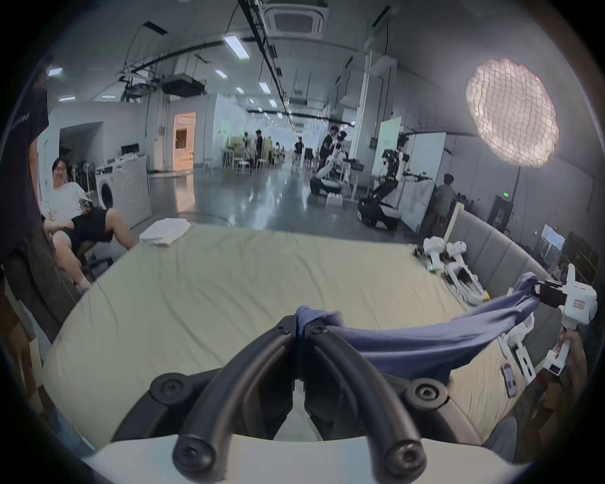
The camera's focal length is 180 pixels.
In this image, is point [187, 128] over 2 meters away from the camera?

Yes

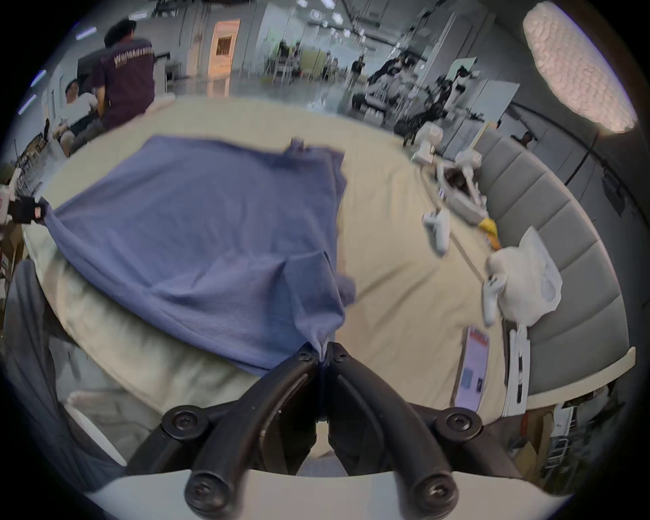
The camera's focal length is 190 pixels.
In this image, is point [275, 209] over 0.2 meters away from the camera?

Yes

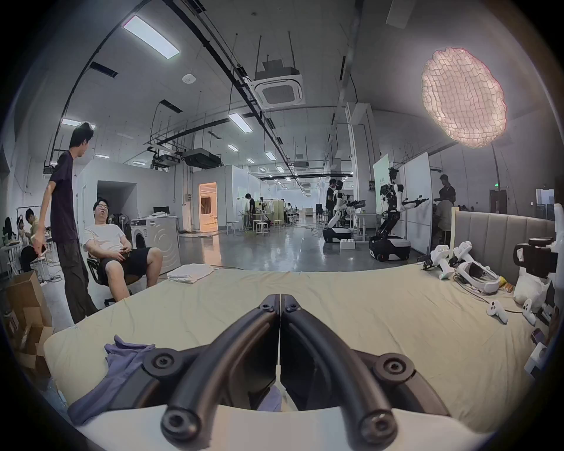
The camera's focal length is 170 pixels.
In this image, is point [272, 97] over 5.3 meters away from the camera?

No

